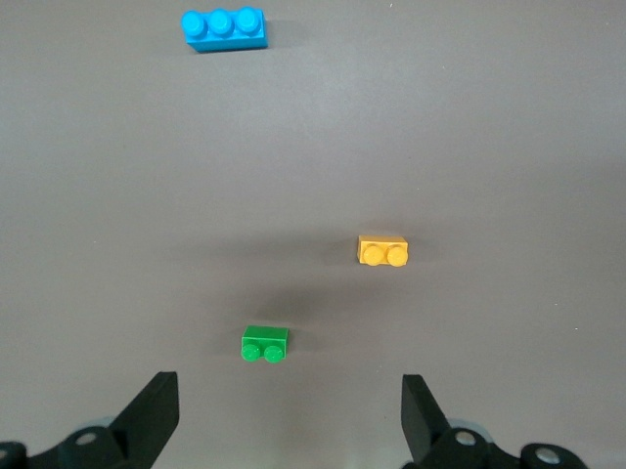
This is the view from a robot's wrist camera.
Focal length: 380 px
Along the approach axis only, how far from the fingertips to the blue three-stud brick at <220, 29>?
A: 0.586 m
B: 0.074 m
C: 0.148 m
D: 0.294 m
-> D
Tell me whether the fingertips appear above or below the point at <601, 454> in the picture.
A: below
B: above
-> B
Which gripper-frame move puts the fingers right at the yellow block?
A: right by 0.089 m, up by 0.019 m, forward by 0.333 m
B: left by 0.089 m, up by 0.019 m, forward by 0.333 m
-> A
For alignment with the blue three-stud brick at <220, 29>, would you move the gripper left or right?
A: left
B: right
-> A
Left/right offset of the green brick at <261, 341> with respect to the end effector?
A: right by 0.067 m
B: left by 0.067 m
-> B
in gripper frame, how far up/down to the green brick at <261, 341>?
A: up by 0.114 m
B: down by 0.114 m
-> B
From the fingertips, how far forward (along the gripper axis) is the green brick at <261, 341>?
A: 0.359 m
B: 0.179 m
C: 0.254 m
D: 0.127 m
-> A
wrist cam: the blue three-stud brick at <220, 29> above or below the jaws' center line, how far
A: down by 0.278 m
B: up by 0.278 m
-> B
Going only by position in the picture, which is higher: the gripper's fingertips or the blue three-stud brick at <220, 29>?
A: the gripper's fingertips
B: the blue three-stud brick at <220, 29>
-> B
